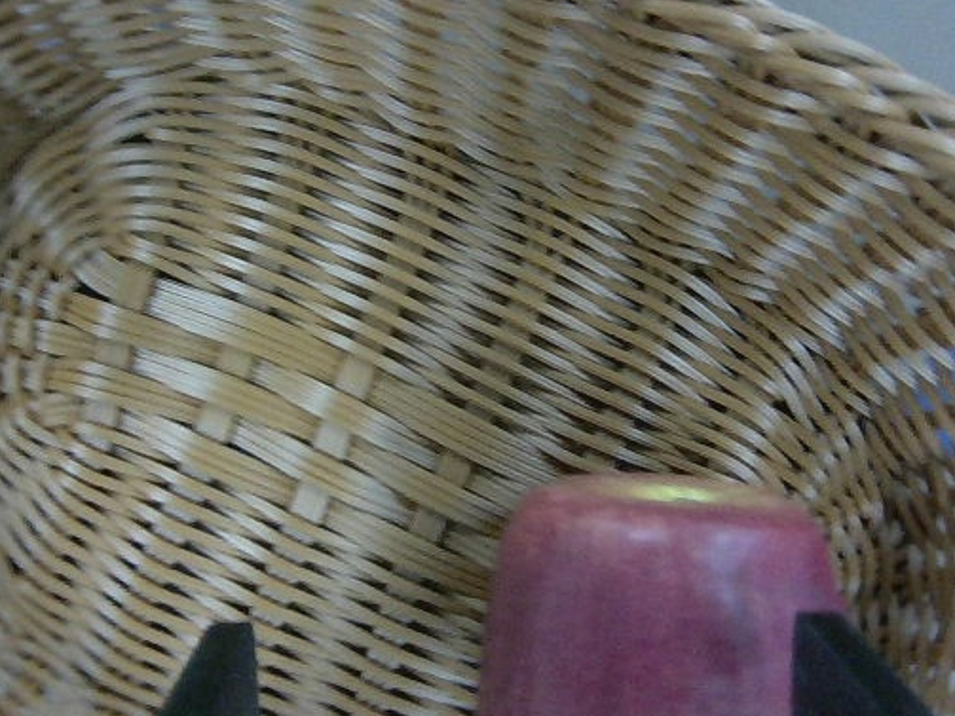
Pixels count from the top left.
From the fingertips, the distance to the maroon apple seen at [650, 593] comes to 1.1in.
